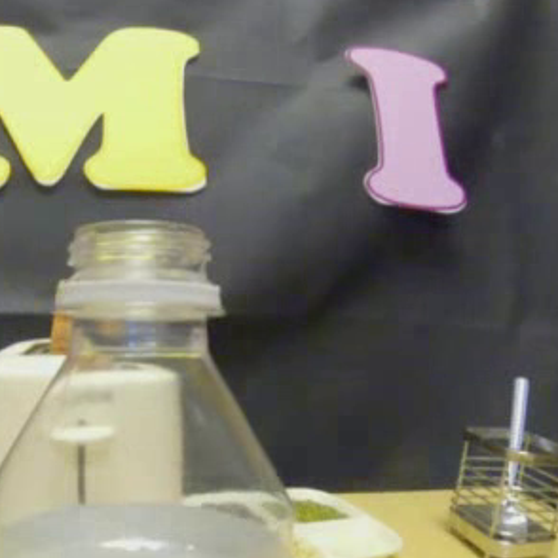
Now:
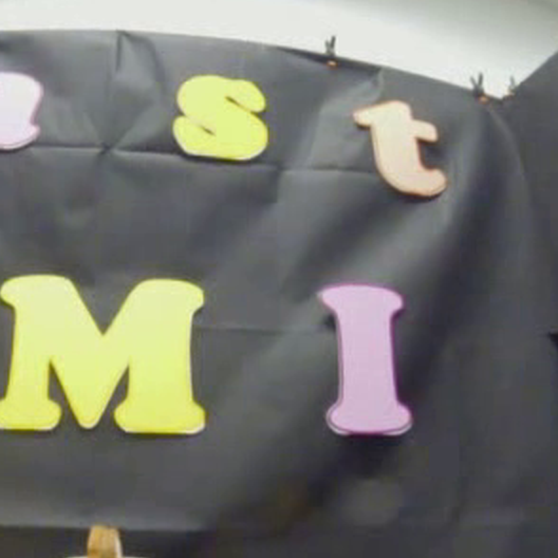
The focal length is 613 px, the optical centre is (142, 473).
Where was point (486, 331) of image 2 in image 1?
[536, 124]
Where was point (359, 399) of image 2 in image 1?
[403, 168]
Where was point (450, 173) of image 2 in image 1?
out of view
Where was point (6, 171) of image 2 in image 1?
out of view
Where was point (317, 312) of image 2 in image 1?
[345, 71]
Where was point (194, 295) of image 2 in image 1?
[186, 44]
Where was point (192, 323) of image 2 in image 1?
[185, 71]
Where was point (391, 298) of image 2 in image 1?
[432, 70]
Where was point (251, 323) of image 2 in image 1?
[261, 76]
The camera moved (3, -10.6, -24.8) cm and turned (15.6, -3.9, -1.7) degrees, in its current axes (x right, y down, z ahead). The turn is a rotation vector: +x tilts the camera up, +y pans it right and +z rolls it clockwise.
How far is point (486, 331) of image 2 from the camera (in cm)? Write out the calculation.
Same point in image 1: (536, 124)
Lens distortion: too large to triangulate
Depth: about 97.1 cm
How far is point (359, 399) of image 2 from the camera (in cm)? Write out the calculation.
Same point in image 1: (403, 168)
Lens distortion: too large to triangulate
Depth: about 95.1 cm
